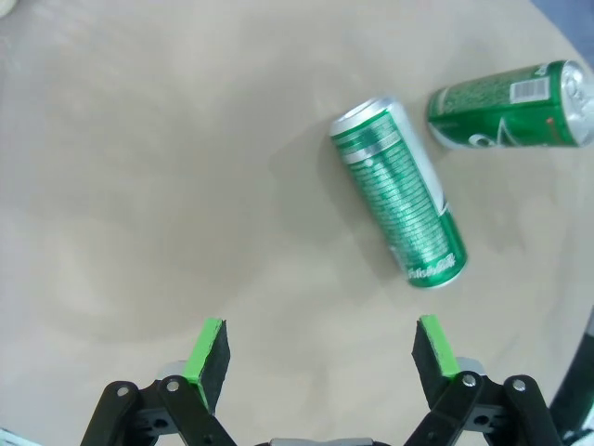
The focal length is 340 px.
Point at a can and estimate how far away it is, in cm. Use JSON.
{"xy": [376, 141], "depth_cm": 19.2}
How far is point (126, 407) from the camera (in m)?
0.08
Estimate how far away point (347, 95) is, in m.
0.23
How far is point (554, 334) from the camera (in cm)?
36.5
